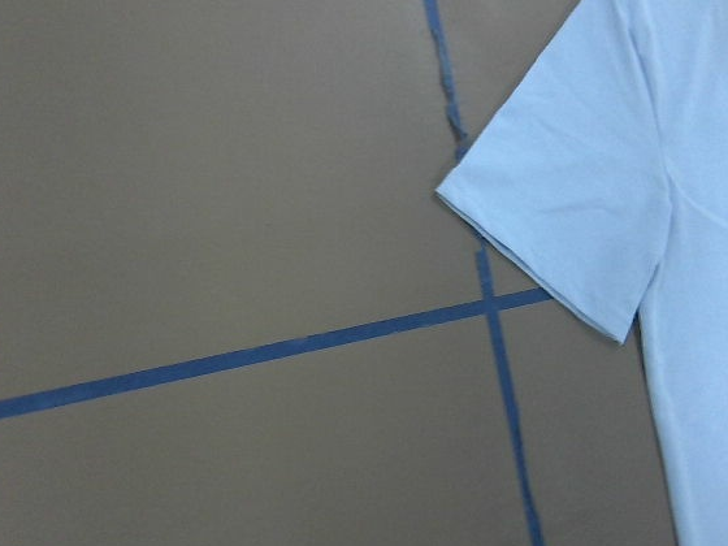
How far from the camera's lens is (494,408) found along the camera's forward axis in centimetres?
41.2

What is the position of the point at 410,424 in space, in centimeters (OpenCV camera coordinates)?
(3.0, 9.9, 39.4)

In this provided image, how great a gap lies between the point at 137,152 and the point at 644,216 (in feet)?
1.210

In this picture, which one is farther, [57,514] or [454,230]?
[454,230]

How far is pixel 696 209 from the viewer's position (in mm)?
484

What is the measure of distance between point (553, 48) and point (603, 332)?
0.715ft

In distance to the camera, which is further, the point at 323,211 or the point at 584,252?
the point at 584,252

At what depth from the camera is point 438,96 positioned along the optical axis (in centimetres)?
43.1

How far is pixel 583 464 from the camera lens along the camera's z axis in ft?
1.395

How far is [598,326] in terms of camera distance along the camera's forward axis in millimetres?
443

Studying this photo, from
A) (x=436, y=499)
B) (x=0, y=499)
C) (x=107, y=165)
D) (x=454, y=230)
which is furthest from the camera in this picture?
(x=454, y=230)

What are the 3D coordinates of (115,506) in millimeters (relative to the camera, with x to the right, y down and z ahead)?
(-140, 132, 338)

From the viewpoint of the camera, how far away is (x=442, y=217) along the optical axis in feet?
1.377

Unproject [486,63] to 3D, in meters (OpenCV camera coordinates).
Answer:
(0.090, -0.155, 0.447)

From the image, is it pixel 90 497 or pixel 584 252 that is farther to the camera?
pixel 584 252

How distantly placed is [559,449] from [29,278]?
14.03 inches

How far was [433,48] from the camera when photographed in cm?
43.6

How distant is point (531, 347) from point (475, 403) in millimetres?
58

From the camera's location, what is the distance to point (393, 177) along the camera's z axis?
413 millimetres

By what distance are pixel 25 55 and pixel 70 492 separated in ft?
0.838

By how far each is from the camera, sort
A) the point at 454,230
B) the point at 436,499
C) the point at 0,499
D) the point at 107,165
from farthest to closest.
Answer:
1. the point at 454,230
2. the point at 436,499
3. the point at 107,165
4. the point at 0,499

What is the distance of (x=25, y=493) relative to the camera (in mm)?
327

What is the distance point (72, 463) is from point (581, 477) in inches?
12.96
